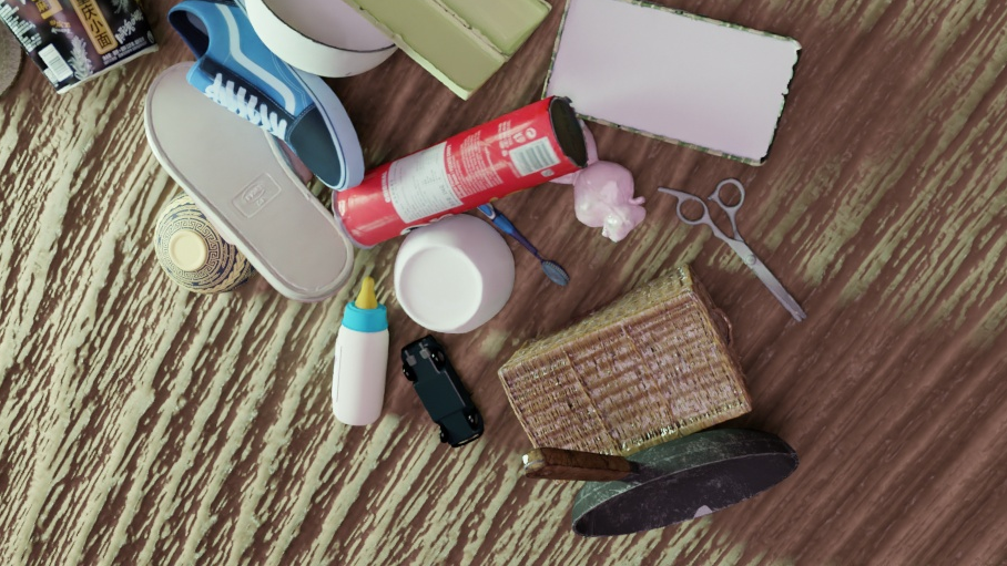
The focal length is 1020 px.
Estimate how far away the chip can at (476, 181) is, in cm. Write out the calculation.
Edge pixels: (339, 221), (582, 124)
Real size across the view ≈ 23.3 cm
Apparent size = √((582 − 339)² + (221 − 124)²) = 262 px
Distance = focal length × real size / apparent size = 1020 × 23.3 / 262 = 90.7 cm
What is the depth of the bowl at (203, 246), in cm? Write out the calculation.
Edge pixels: (165, 205), (239, 285)
Real size across the view ≈ 10.8 cm
Apparent size = √((239 − 165)² + (285 − 205)²) = 109 px
Distance = focal length × real size / apparent size = 1020 × 10.8 / 109 = 101.1 cm
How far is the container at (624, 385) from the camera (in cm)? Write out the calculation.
Edge pixels: (523, 430), (731, 326)
Real size across the view ≈ 20.6 cm
Apparent size = √((731 − 523)² + (430 − 326)²) = 233 px
Distance = focal length × real size / apparent size = 1020 × 20.6 / 233 = 90.2 cm
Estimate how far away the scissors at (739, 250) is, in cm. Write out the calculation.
Edge pixels: (659, 187), (806, 316)
Real size across the view ≈ 17.5 cm
Apparent size = √((806 − 659)² + (316 − 187)²) = 196 px
Distance = focal length × real size / apparent size = 1020 × 17.5 / 196 = 91.1 cm
